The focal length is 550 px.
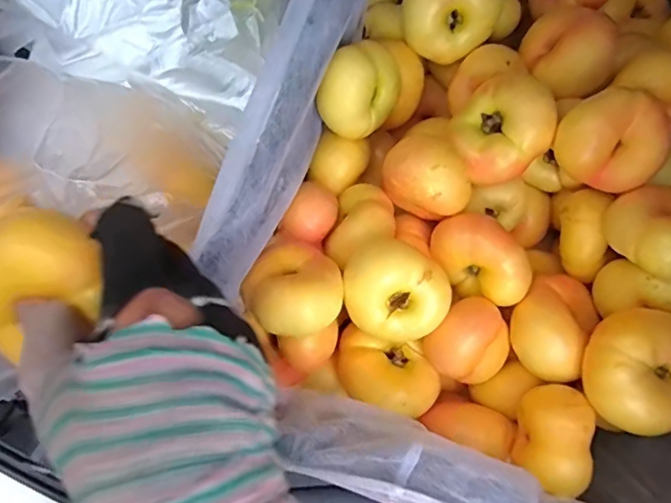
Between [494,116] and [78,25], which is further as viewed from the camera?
[78,25]

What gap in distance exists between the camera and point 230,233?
1.072 ft

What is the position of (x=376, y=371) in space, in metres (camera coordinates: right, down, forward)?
(0.029, 0.084, 0.384)

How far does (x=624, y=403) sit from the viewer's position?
13.12 inches

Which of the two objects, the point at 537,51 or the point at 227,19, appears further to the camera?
the point at 227,19

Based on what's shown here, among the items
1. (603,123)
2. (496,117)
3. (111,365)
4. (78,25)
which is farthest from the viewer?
(78,25)

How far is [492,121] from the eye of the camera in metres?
0.379

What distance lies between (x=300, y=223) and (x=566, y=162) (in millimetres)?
182

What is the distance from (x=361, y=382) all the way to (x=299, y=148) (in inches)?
6.61

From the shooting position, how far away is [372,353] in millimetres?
392

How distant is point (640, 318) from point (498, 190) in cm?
12.9

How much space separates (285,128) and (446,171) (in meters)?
0.107

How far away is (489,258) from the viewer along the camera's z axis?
1.206 feet

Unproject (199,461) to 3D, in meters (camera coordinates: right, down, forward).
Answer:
(-0.045, 0.070, 0.182)

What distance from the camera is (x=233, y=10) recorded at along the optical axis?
1.817 feet

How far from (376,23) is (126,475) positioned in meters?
0.385

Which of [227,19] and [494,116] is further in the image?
[227,19]

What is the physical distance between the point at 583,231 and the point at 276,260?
222 mm

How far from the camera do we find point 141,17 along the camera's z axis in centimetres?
52.7

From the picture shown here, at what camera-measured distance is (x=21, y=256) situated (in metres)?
0.223

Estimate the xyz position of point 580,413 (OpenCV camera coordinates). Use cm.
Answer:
(15.5, 10.3, 34.6)

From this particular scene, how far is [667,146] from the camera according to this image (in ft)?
1.146

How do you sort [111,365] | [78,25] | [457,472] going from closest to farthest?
1. [111,365]
2. [457,472]
3. [78,25]
